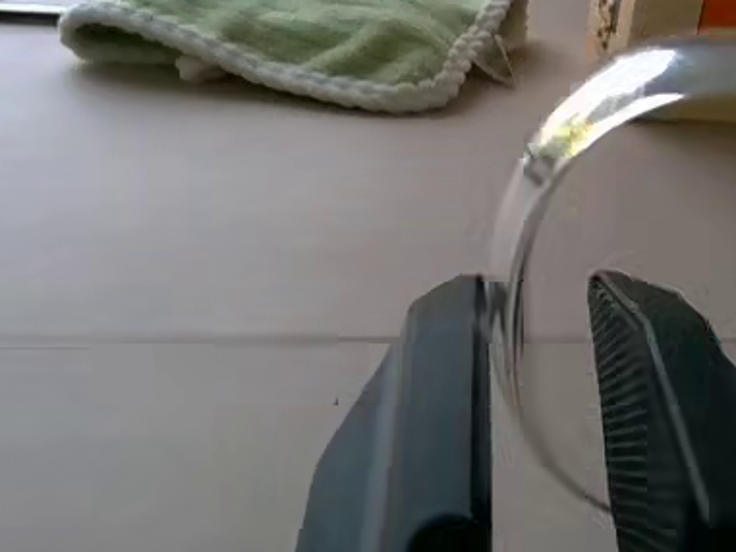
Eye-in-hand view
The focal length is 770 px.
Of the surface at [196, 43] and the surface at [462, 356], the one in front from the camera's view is the surface at [462, 356].
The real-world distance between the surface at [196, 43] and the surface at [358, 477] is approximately 0.277m.
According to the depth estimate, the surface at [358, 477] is 0.065m from the camera.
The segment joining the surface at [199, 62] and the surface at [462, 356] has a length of 0.269m.
